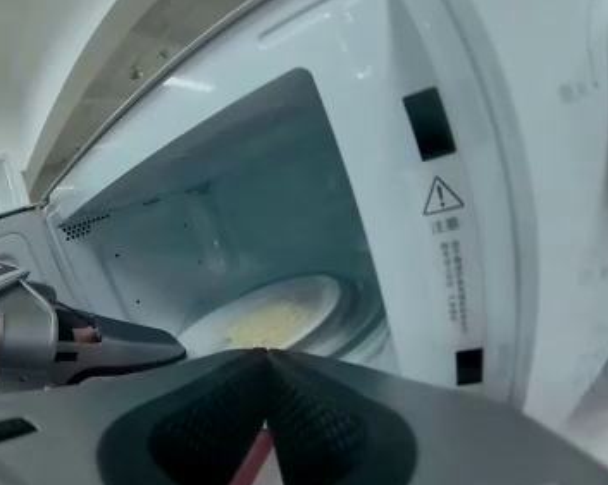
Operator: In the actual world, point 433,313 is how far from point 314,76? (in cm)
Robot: Around 9.6 cm.
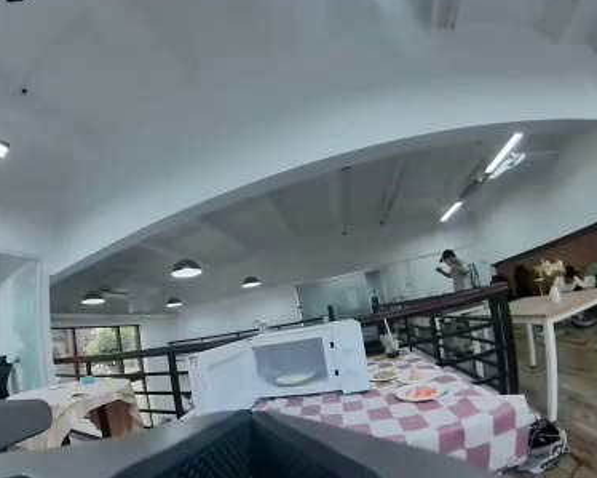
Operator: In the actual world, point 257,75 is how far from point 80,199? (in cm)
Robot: Around 253.8 cm.
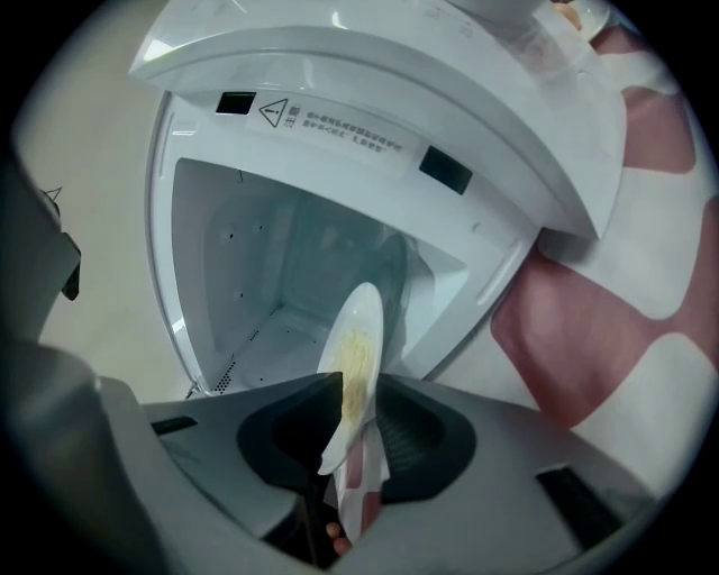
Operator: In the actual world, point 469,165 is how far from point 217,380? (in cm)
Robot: Around 33.7 cm.
